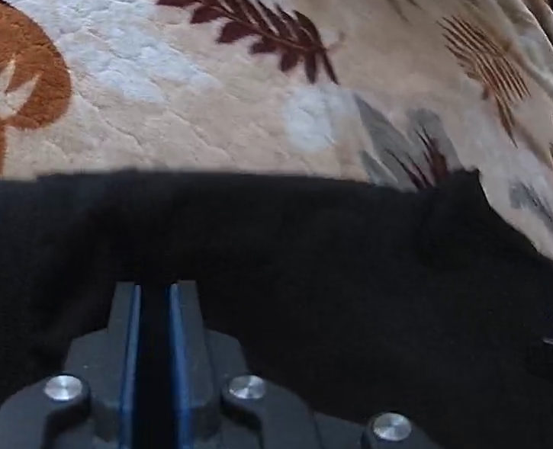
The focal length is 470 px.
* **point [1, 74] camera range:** 17.3 centimetres
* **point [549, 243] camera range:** 34.1 centimetres
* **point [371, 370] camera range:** 18.0 centimetres
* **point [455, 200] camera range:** 25.6 centimetres
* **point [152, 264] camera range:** 13.5 centimetres
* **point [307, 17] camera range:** 29.4 centimetres
